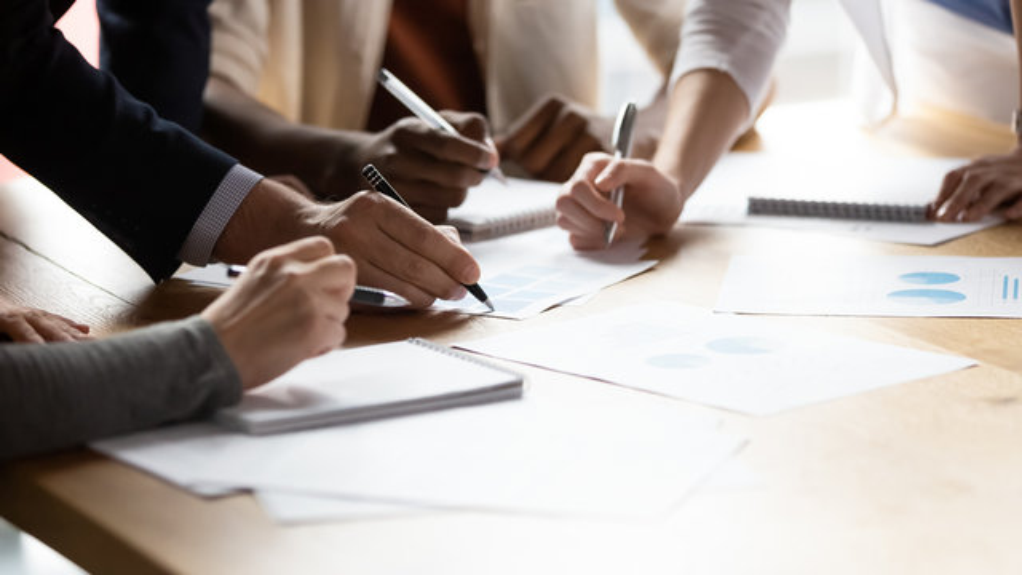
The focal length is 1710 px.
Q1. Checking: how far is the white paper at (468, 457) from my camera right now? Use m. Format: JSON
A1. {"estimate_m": 0.882}

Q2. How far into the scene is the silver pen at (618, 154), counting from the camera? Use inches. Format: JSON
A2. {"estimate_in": 56.1}

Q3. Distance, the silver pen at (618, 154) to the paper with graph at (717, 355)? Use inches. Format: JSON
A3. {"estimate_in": 16.2}

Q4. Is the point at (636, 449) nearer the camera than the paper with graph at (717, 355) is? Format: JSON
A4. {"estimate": true}

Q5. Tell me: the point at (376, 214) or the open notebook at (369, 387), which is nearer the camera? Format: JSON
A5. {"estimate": "open notebook at (369, 387)"}

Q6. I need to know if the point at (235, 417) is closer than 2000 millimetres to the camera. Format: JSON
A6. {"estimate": true}

